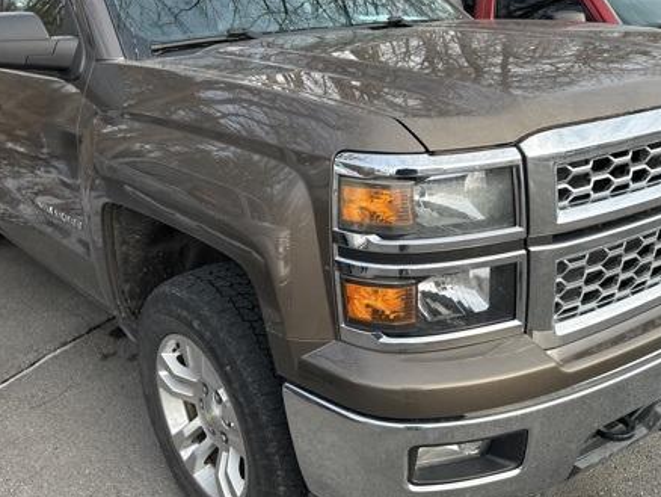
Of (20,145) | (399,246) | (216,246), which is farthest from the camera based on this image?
(20,145)

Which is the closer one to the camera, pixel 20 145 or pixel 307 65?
pixel 307 65

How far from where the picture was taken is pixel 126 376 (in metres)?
3.46

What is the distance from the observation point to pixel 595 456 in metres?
1.91

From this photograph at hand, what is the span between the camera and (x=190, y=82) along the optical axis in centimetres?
213

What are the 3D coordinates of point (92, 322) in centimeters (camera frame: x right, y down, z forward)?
(-126, 39, 402)

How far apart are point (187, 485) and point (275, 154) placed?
1.25 m

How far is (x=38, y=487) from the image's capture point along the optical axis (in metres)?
2.73

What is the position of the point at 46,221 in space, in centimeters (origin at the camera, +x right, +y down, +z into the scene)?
(-118, -12, 313)

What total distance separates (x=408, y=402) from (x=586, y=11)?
4089 millimetres

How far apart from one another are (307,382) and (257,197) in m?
0.46

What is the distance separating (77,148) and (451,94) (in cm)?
148

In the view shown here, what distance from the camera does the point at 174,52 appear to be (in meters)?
2.56

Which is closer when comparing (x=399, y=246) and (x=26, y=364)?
(x=399, y=246)

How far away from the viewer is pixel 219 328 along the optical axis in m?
2.07

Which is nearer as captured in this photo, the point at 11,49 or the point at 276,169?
the point at 276,169

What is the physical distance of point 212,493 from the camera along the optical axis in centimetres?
235

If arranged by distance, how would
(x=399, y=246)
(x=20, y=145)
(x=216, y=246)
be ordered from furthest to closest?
(x=20, y=145)
(x=216, y=246)
(x=399, y=246)

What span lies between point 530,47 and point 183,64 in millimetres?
1096

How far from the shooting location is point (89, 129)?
8.36ft

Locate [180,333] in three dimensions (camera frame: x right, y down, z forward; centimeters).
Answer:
(-45, 25, 225)

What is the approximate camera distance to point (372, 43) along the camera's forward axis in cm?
251

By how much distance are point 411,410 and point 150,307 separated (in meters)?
1.07
